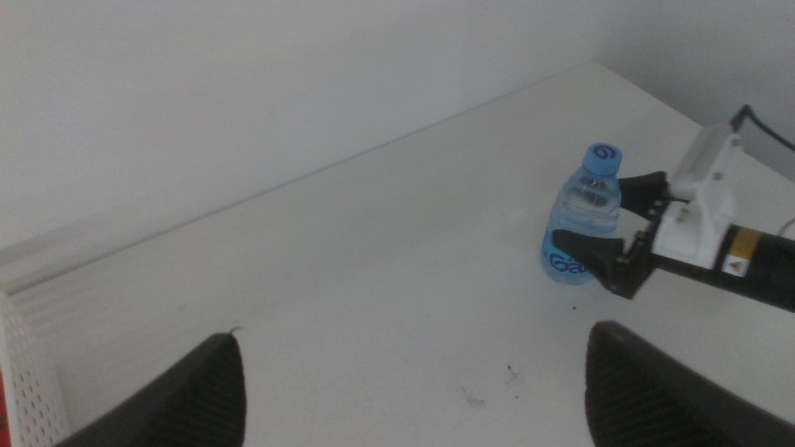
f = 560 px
- the bottle at 586,206 L/R of the jaws: right
- the bottle at 586,206 offset from the gripper tips along pointing direction: 38.0 cm
